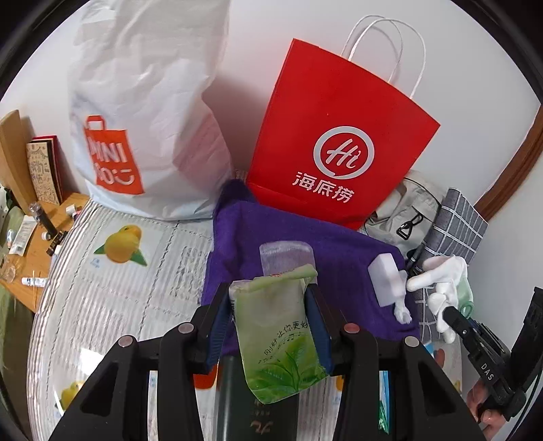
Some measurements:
**Question:** What's the distance from my viewpoint to the spot near 143,101 (mm)?
**Answer:** 123

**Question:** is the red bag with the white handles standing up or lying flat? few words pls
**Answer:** standing up

**Question:** Judging by depth only, is the fruit-print mat near 118,254 nearer to the viewer than the spot near 386,277?
**Answer:** Yes.

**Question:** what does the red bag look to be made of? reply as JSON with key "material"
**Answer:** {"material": "paper"}

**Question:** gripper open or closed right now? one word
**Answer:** open

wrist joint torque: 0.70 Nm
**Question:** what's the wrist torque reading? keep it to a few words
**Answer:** 0.70 Nm

**Question:** What's the depth to the purple towel near 339,251 (mm)?
**Answer:** 351

